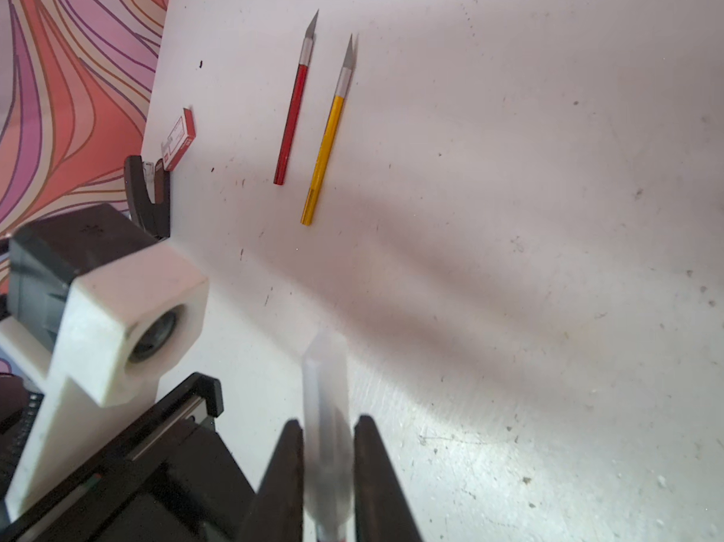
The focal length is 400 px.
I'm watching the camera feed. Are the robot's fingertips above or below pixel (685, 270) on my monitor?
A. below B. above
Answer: A
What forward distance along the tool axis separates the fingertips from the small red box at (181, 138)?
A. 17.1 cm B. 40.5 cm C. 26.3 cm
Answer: B
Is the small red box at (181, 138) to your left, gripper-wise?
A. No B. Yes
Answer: B
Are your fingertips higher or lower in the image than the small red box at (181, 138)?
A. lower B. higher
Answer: A
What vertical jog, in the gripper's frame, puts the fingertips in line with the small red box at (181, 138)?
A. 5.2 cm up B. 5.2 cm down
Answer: B
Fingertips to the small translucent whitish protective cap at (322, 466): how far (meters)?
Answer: 0.010 m
